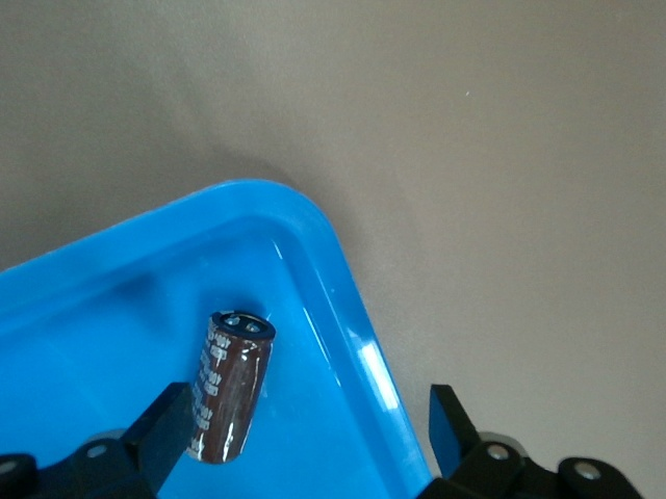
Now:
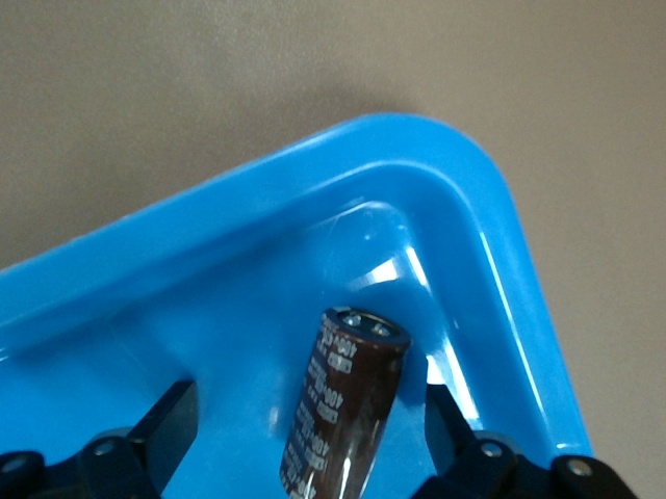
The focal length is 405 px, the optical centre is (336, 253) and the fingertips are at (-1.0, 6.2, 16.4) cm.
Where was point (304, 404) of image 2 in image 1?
[197, 383]
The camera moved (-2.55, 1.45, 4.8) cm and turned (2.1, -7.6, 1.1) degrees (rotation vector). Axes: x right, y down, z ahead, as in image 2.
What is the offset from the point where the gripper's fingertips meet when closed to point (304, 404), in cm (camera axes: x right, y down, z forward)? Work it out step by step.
Match in image 1: (197, 383)
Lens distortion: small
Corrected for the turn = (197, 383) rotated by (-2.1, 7.6, -1.1) degrees = (256, 397)
Disparity in x = 256 - 304 = -48 px
Pixels from centre = 256 - 336 = -80 px
Depth = (focal length · move right - pixels from centre · move ahead) / disparity = (405 · (-2.55) - (-80) · 4.8) / (-48) = (-1032.75 - (-384)) / (-48) = -648.75 / (-48) = 13.5 cm
Right of the camera = (x - centre x) · depth / focal length = (304 - 336) · 13.5 / 405 = -1.1 cm
Down from the camera = (y - centre y) · depth / focal length = (404 - 253) · 13.5 / 405 = 5.0 cm
From the fingertips = (right, down, depth) - fingertips = (-1.1, 5.0, 13.5) - (-1.0, 6.2, 16.4) = (-0.1, -1.2, -2.9) cm
Between the fingers? maybe
